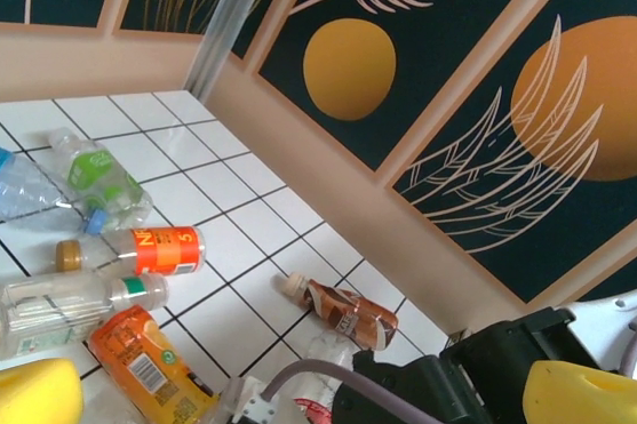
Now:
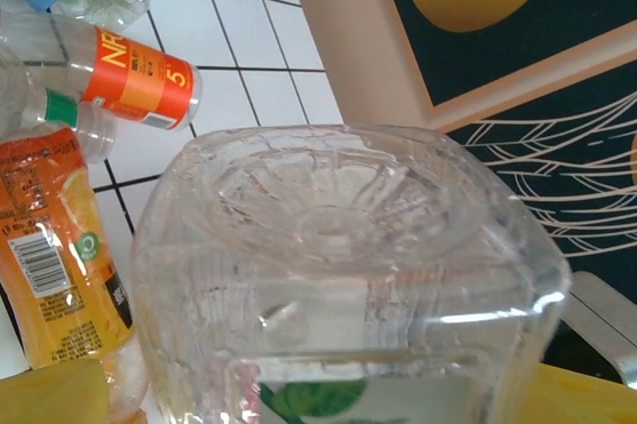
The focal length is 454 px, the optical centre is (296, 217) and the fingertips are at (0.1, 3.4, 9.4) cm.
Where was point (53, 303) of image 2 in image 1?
[161, 393]
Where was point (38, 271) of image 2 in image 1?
[147, 378]
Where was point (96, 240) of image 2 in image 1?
[172, 353]
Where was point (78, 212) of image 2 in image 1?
[156, 340]
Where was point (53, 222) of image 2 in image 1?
[145, 349]
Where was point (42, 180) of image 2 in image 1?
[133, 329]
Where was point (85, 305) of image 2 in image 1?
[179, 388]
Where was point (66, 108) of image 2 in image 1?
[136, 283]
